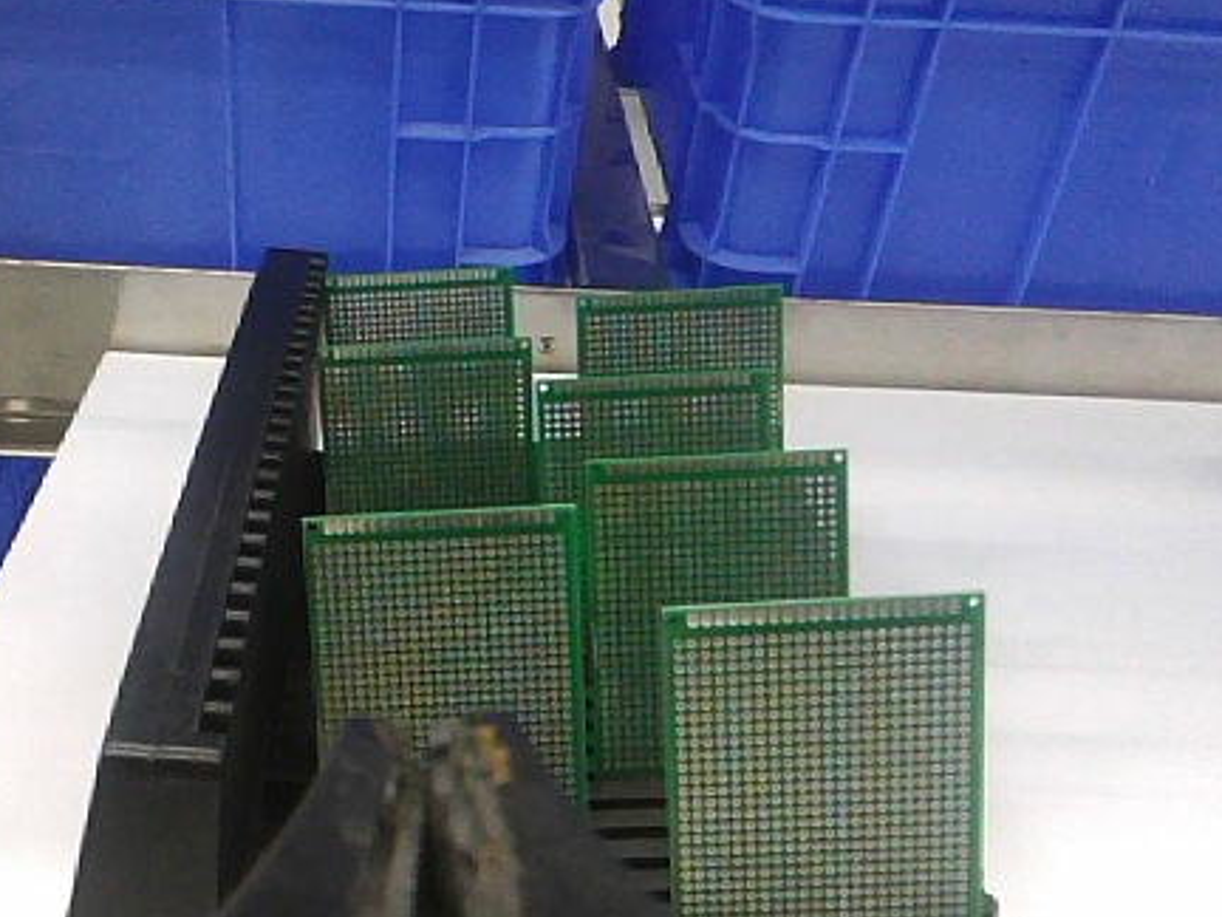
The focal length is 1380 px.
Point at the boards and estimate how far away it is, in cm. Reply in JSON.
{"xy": [821, 771], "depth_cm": 27.2}
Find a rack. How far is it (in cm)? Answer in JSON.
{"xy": [207, 672], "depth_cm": 24.2}
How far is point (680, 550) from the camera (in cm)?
32.0
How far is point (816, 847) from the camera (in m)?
0.276
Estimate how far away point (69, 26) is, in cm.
51.6
